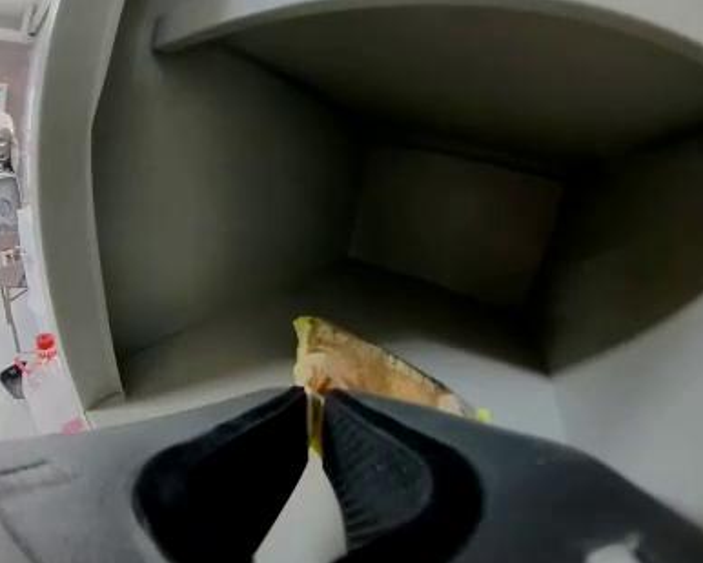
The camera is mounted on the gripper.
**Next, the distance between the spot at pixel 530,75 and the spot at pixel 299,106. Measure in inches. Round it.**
Looks like 8 in.

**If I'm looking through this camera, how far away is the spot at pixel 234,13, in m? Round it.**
Its depth is about 0.07 m.

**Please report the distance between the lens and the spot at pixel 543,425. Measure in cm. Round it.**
18 cm, roughly.

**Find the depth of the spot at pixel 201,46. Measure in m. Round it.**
That's 0.12 m.

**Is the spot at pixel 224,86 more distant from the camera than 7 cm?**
yes

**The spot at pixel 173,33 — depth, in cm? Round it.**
That's 9 cm.

